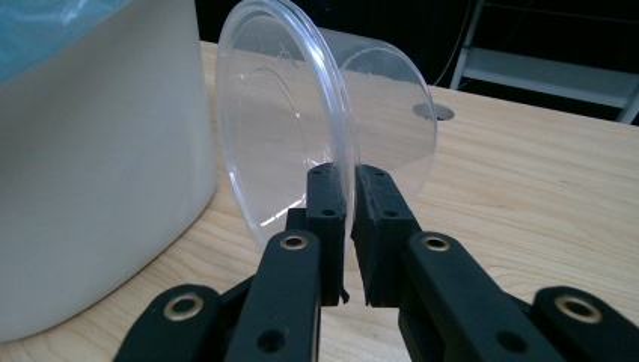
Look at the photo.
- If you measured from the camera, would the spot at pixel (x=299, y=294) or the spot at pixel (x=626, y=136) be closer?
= spot at pixel (x=299, y=294)
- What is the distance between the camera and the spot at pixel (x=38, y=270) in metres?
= 0.15
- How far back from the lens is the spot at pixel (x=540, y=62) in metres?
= 1.49
